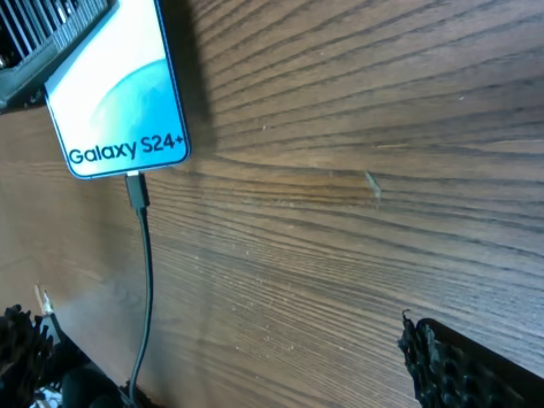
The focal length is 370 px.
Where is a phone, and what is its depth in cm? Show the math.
Position in the image: (113, 99)
Opposite edges: (97, 27), (129, 170)
Size in pixels = √((129 − 97)² + (170 − 27)²) = 147 px
Physical size ≈ 7.7 cm
Depth = focal length × physical size / size in pixels = 370 × 7.7 / 147 = 19.4 cm
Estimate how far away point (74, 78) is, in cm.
20.1
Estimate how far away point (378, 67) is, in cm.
14.4
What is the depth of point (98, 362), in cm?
70.3
